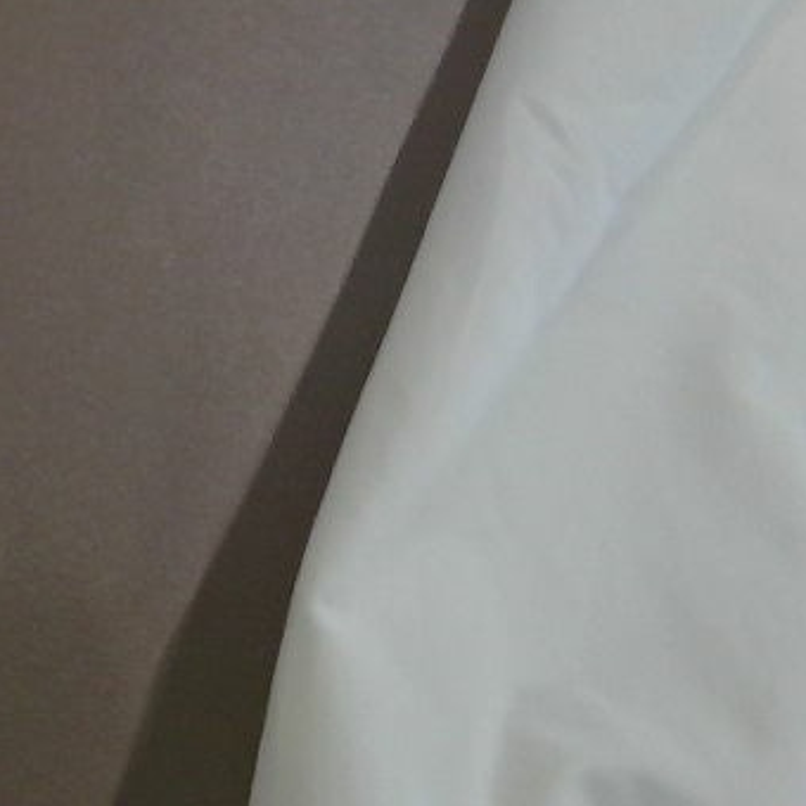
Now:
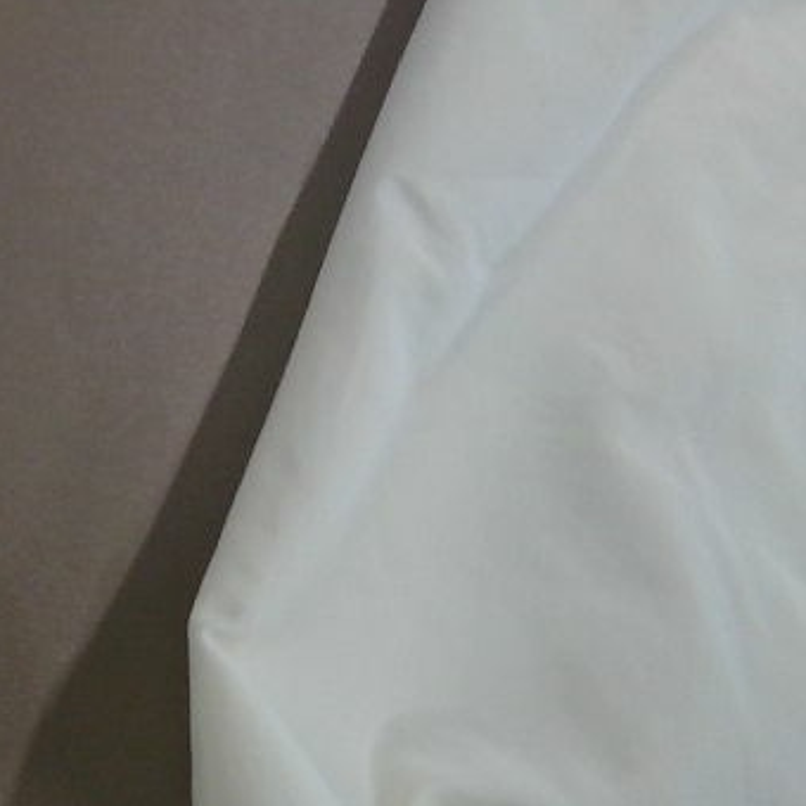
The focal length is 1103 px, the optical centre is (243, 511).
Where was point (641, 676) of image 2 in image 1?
[769, 636]
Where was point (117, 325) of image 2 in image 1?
[236, 249]
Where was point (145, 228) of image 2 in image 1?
[264, 146]
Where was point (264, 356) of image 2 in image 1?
[386, 286]
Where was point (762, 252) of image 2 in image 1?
out of view
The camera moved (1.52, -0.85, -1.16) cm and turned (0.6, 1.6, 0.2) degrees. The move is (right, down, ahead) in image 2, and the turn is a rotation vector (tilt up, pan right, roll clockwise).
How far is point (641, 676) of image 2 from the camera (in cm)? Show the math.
Same point in image 1: (769, 636)
Lens distortion: small
Without the rotation = (769, 636) rotated by (-0.6, -1.6, -0.2) degrees = (733, 644)
Parallax in x = 733 − 641 = 92 px
Pixels from centre = 733 − 243 = 490 px
Depth = (focal length × move right − pixels from centre × move ahead) / parallax = (1103 × 1.52 − 490 × (-1.16)) / 92 = (1676.56 − (-568.4)) / 92 = 2244.96 / 92 = 24.4 cm
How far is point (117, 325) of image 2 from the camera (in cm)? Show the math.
Same point in image 1: (236, 249)
Lens distortion: small
Without the rotation = (236, 249) rotated by (-0.6, -1.6, -0.2) degrees = (204, 261)
Parallax in x = 204 − 117 = 87 px
Pixels from centre = 204 − 243 = -39 px
Depth = (focal length × move right − pixels from centre × move ahead) / parallax = (1103 × 1.52 − (-39) × (-1.16)) / 87 = (1676.56 − 45.24) / 87 = 1631.32 / 87 = 18.8 cm
